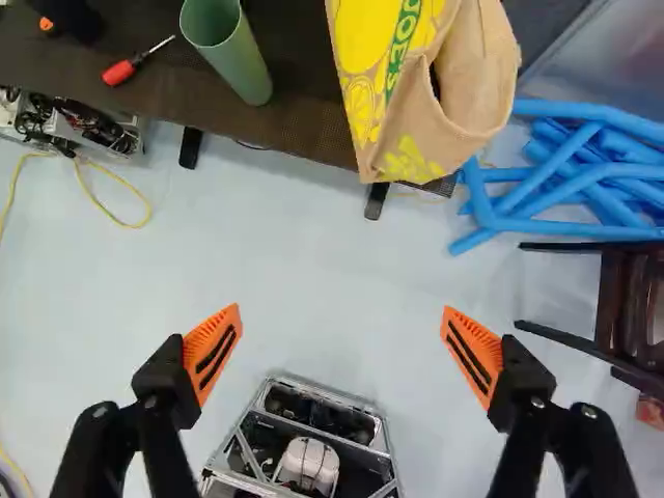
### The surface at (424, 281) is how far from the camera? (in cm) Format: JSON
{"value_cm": 112.6}

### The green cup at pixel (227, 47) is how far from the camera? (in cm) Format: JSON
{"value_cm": 33.9}

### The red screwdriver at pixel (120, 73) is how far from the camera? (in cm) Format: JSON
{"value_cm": 48.4}

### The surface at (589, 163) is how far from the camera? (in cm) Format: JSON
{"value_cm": 99.7}

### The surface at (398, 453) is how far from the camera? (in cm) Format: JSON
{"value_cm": 113.4}

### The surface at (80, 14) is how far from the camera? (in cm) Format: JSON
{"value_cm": 45.4}

